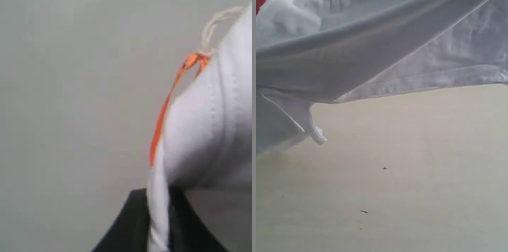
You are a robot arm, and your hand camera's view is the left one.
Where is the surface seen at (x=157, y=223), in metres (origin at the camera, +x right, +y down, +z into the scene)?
(0.009, 0.029, 0.104)

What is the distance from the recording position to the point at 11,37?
408mm

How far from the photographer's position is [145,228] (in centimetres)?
9.2

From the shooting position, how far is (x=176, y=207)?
99mm

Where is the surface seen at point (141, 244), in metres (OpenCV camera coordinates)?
(0.004, 0.028, 0.083)

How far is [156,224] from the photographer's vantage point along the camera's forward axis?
4.09 inches

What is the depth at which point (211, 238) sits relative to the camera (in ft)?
0.273

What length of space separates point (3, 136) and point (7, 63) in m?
0.091

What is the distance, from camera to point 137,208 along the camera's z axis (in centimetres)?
10.0

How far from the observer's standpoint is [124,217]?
96 millimetres

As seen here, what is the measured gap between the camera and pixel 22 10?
1.322 feet

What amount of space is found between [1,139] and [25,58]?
0.106 m

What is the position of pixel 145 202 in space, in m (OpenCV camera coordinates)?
(0.006, 0.023, 0.104)

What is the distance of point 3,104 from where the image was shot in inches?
17.09
